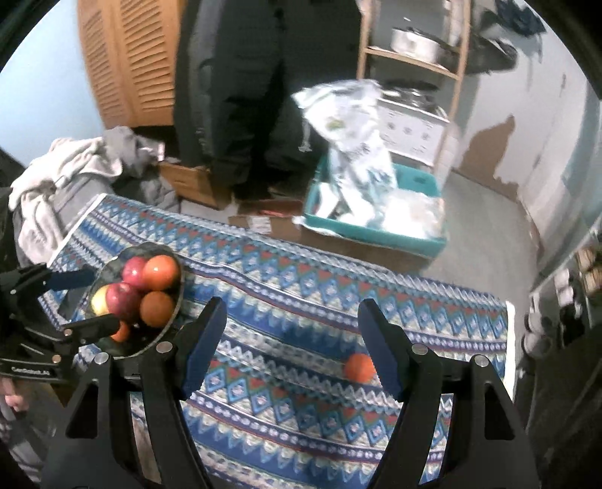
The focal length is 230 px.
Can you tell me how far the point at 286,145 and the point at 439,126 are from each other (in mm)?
446

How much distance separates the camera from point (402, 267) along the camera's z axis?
0.54 metres

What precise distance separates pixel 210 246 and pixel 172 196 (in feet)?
2.33

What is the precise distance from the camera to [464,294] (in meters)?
0.34

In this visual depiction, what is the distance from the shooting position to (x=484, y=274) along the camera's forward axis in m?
0.78

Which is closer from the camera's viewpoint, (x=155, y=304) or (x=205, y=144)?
(x=155, y=304)

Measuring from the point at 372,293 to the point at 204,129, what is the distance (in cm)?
58.8

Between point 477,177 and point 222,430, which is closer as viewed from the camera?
point 222,430

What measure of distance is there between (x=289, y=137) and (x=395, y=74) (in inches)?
20.98

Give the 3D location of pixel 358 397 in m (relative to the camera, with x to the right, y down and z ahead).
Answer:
(0.100, 0.229, 0.279)

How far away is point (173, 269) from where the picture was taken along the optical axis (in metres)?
0.35

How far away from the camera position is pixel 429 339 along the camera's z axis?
1.047ft

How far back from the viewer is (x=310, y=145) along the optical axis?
1.660 ft

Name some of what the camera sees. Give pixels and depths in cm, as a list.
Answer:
- dark scalloped bowl (173, 312): 32.9 cm

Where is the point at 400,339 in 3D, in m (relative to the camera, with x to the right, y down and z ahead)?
(0.043, 0.038, 0.078)

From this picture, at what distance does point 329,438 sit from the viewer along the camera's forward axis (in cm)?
23.8

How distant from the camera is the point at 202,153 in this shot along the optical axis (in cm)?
64.9
